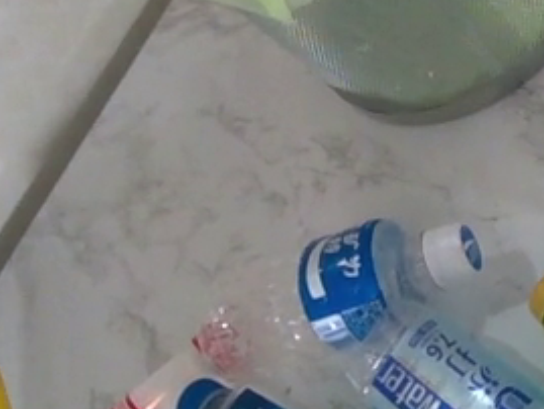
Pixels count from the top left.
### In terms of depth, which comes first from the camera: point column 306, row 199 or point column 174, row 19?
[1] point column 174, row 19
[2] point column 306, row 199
[2] point column 306, row 199

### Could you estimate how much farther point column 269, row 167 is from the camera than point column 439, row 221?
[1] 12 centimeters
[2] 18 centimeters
[1] 12 centimeters

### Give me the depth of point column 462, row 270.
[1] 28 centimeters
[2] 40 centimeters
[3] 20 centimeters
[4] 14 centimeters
[2] 40 centimeters

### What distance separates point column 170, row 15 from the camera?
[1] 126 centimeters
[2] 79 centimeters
[2] 79 centimeters

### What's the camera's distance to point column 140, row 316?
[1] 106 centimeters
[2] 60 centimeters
[2] 60 centimeters

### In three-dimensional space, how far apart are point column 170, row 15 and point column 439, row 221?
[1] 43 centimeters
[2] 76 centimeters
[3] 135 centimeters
[1] 43 centimeters

